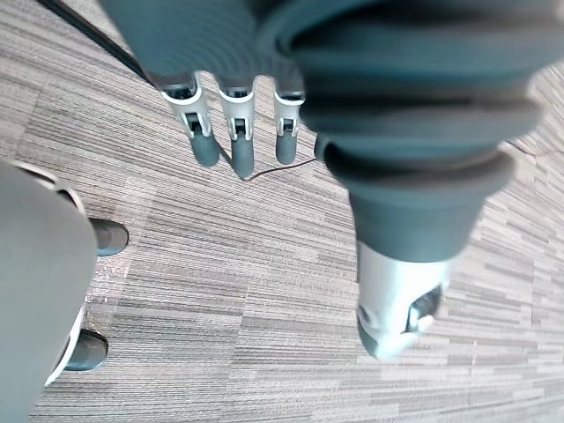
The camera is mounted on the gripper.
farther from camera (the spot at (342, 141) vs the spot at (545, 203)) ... The spot at (545, 203).
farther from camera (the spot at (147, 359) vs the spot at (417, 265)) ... The spot at (147, 359).
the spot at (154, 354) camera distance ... 21 inches.
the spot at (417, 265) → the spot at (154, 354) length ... 23 inches.
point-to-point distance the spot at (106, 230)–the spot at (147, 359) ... 11 inches.
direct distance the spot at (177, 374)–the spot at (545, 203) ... 73 inches.
